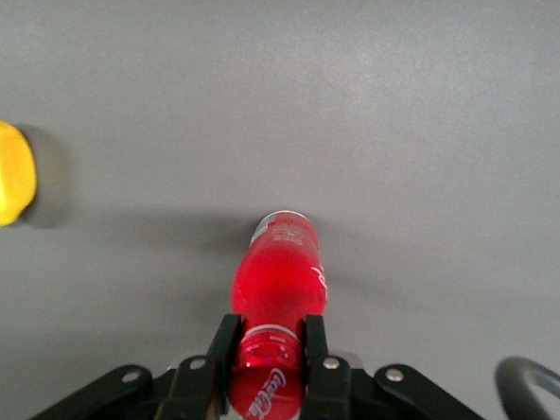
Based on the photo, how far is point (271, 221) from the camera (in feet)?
0.875

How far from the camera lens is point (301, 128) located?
0.929 ft

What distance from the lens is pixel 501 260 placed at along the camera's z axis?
11.88 inches

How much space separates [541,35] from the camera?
268mm

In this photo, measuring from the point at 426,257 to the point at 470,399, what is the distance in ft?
0.481

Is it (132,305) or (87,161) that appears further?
(132,305)

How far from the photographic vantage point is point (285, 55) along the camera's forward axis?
0.273m

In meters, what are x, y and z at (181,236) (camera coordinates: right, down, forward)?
(-0.081, 0.021, 0.301)

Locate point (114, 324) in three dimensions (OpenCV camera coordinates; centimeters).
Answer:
(-14.2, 9.9, 31.6)

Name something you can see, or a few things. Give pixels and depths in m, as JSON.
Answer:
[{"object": "bottle", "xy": [276, 271], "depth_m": 0.177}]

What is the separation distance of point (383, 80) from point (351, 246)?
13.3 cm

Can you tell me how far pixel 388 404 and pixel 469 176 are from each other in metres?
0.243

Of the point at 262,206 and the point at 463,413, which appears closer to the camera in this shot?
the point at 463,413

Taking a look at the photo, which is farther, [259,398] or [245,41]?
[245,41]

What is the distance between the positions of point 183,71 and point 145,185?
94 millimetres

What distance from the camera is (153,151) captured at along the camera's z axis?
0.944 ft

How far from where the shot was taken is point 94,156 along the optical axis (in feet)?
0.948

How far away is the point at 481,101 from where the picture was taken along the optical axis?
278 millimetres
